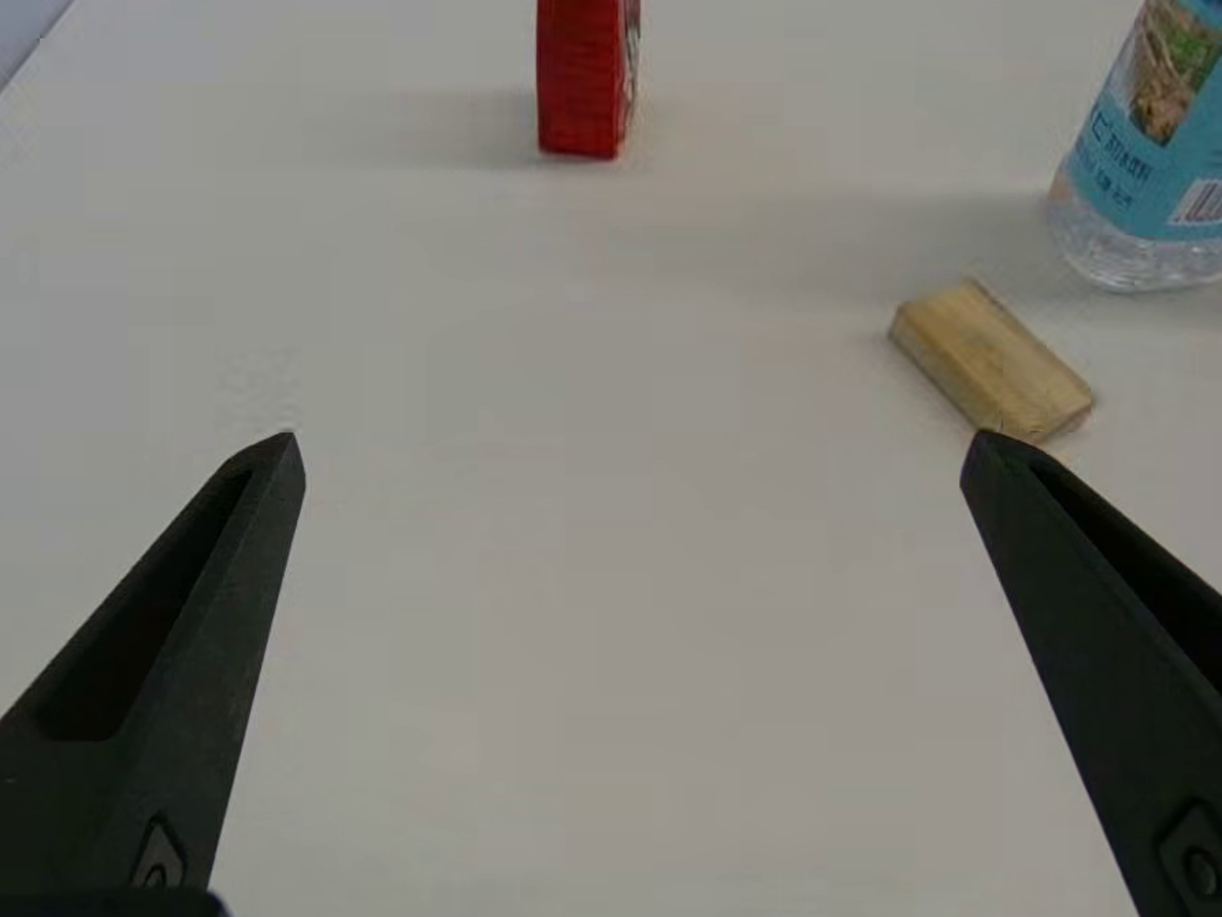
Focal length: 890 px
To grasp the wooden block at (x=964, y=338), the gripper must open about 3.4 centimetres.
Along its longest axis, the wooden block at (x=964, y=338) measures 6.2 centimetres.
